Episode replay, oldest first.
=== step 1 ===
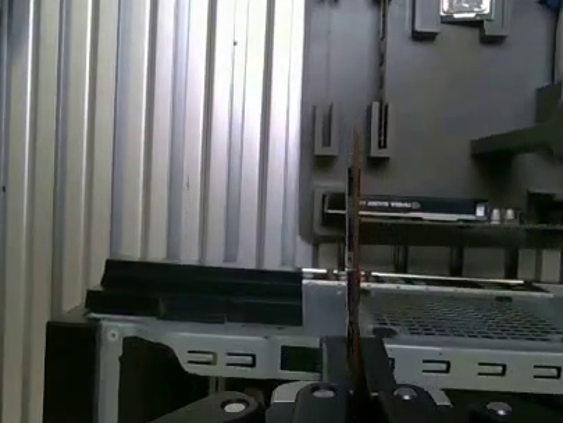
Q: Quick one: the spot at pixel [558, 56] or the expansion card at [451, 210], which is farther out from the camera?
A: The spot at pixel [558, 56] is further away.
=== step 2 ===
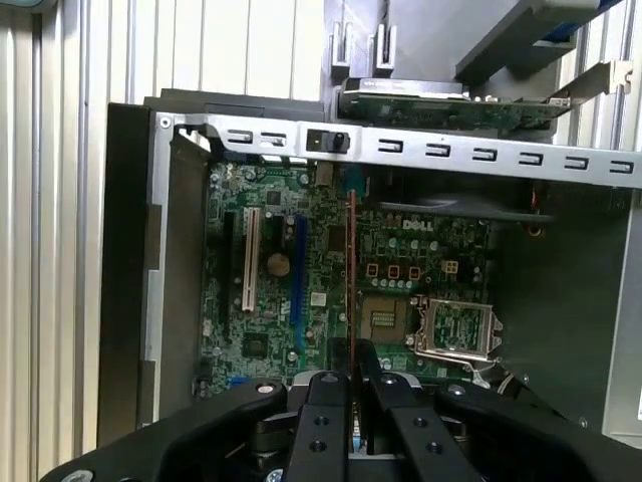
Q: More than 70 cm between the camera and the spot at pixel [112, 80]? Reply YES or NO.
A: NO.
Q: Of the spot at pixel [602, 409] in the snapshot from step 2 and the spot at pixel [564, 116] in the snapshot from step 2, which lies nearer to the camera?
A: That would be the spot at pixel [602, 409] in the snapshot from step 2.
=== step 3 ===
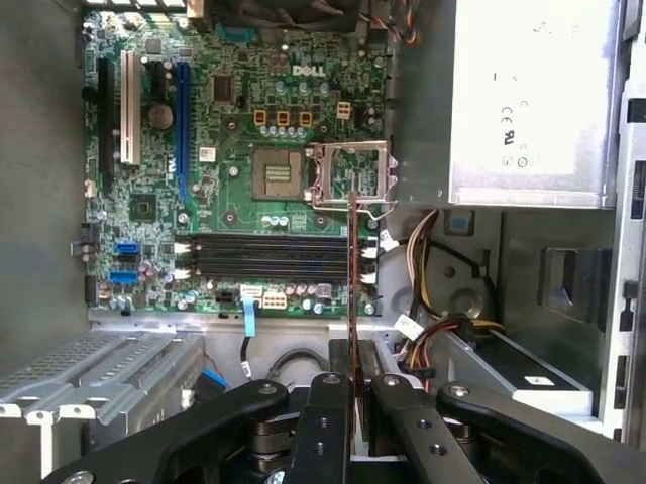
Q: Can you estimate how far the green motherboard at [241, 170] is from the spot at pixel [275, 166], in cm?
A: Around 2.8 cm.
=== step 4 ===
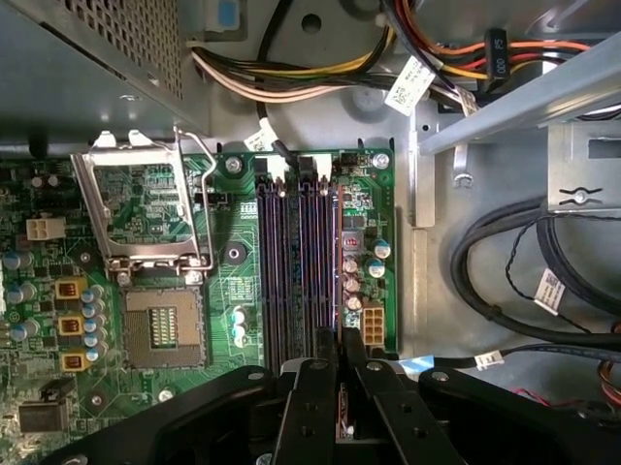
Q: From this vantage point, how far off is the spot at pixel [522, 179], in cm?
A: Estimated at 20.1 cm.
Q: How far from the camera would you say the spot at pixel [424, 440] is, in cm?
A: About 7.6 cm from the camera.
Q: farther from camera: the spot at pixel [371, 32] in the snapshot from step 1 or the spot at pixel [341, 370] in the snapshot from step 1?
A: The farther one is the spot at pixel [371, 32] in the snapshot from step 1.
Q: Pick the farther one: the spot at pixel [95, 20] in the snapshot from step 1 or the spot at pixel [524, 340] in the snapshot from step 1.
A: The farther one is the spot at pixel [95, 20] in the snapshot from step 1.
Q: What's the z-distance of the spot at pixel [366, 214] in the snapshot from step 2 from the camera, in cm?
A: Close to 34.0 cm.
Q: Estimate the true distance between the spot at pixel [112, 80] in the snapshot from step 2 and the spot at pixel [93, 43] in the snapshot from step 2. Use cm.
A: They're about 3.5 cm apart.
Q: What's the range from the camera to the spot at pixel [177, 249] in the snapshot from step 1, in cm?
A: 38.3 cm from the camera.
